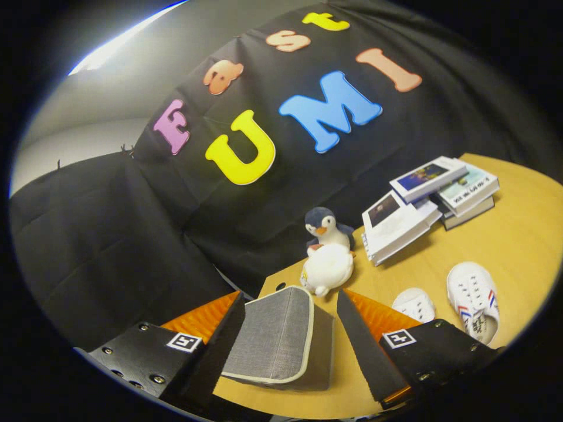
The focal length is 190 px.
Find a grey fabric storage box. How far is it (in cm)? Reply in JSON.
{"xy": [280, 359], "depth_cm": 20.7}
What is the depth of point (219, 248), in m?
1.040
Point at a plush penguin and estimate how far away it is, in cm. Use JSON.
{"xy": [329, 232], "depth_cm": 61.1}
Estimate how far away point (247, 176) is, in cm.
85.1
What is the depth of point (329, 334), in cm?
36.2
